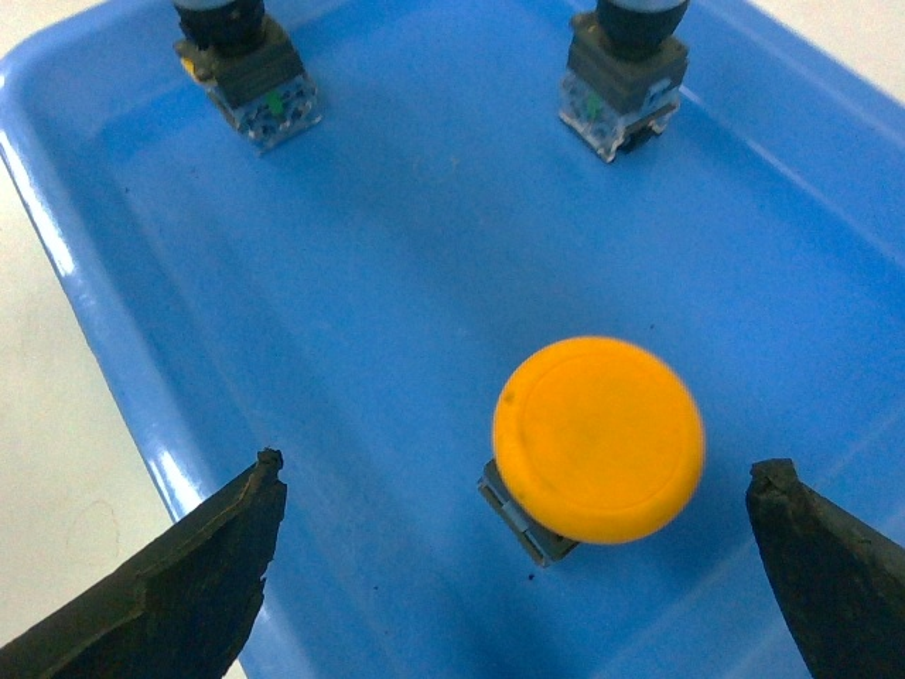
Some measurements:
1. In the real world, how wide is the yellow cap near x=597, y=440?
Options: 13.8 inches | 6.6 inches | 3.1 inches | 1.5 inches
1.5 inches
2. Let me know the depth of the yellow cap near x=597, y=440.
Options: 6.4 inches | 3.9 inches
3.9 inches
